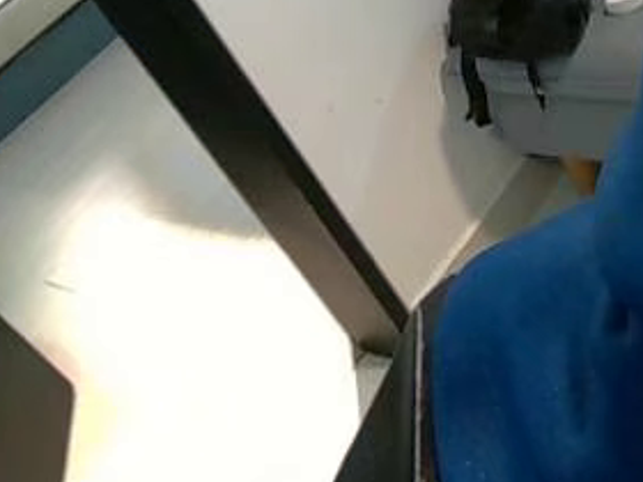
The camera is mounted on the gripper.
Input: Need depth of the point at [315, 164] from the camera.
Output: 1096 mm
Input: What's nearer the camera in this picture, the point at [455, 219] or the point at [575, 65]?
Output: the point at [575, 65]
Input: between the point at [524, 345] and the point at [589, 70] which is further from camera
Output: the point at [589, 70]
Input: Please tell me the depth of the point at [444, 3] as seen from the camera.
Output: 1183 mm
Input: From the camera, how far is the point at [143, 14]?
Output: 1019 mm
